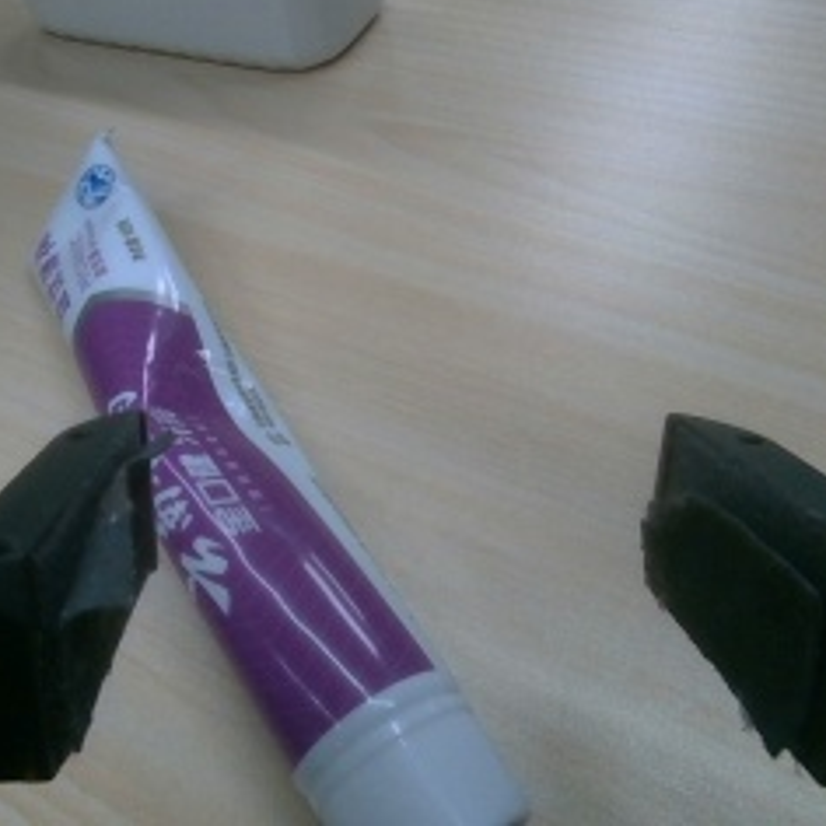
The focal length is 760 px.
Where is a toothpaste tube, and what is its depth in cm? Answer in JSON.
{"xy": [386, 747], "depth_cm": 10.9}
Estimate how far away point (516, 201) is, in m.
0.23
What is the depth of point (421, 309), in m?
0.21
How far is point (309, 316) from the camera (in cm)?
20.8
